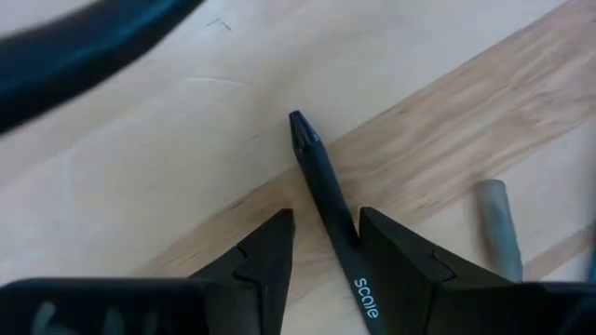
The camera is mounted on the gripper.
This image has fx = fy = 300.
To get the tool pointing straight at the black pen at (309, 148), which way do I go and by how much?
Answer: For a straight-on approach to the black pen at (309, 148), shift the end effector 7 mm to the left and 28 mm up.
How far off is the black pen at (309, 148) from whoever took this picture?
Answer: The black pen at (309, 148) is at a depth of 101 mm.
